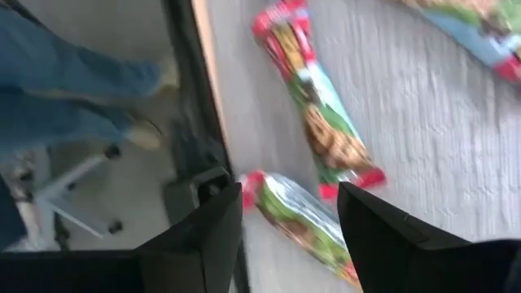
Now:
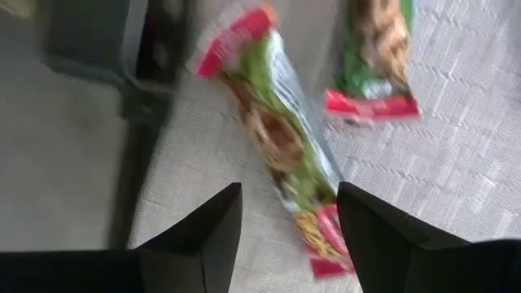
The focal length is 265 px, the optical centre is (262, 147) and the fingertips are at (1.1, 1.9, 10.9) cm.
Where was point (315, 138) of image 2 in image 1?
[323, 221]
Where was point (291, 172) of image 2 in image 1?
[315, 249]
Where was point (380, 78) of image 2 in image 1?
[344, 169]
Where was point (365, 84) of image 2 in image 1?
[336, 176]
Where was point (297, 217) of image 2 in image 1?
[336, 273]
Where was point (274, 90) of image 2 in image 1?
[285, 204]
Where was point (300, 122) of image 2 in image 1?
[308, 220]
